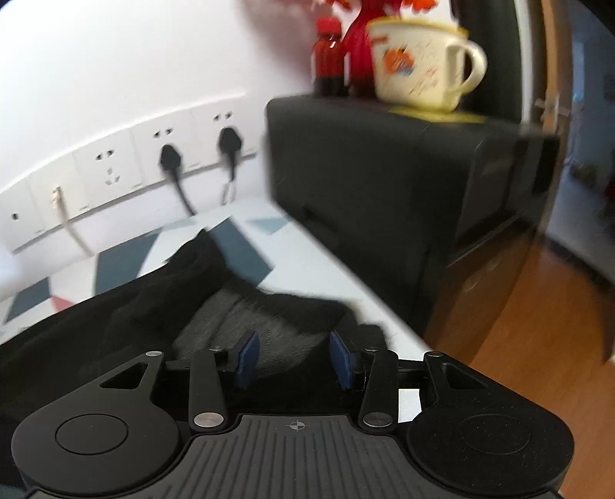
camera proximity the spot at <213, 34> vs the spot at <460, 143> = The spot at <460, 143>.
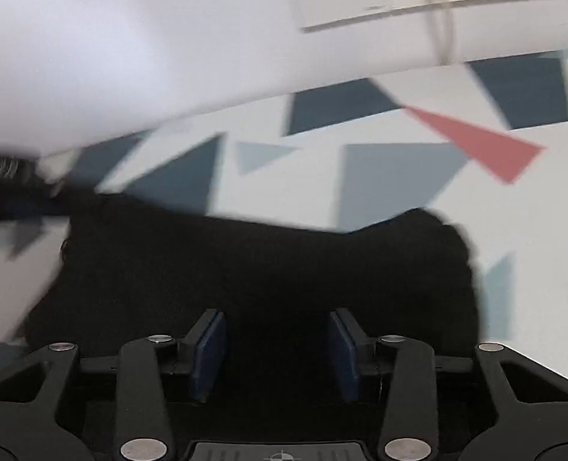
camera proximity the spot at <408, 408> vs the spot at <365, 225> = The spot at <408, 408>.
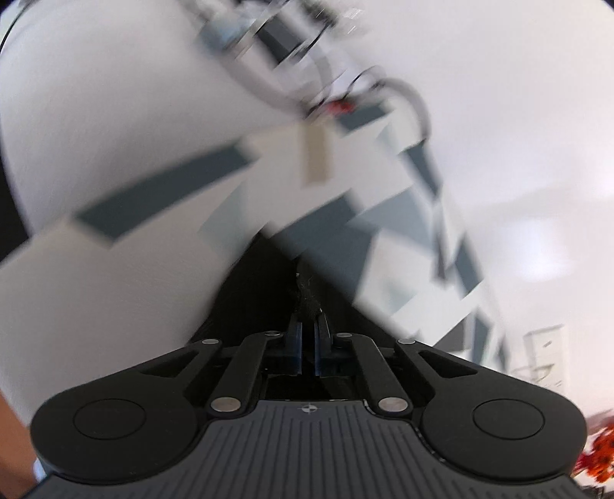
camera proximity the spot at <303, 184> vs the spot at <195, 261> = The spot at <195, 261>.
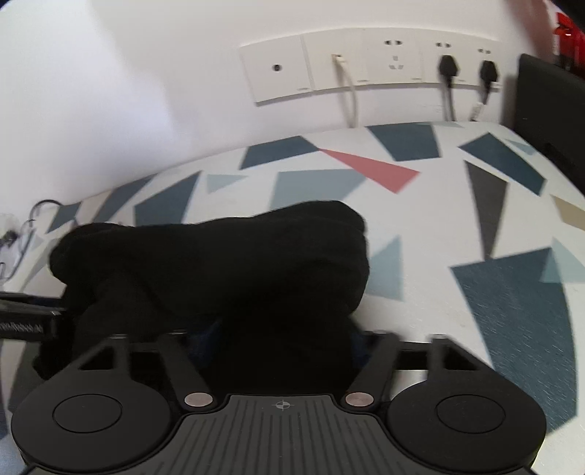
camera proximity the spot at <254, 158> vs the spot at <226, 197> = The spot at <226, 197>.
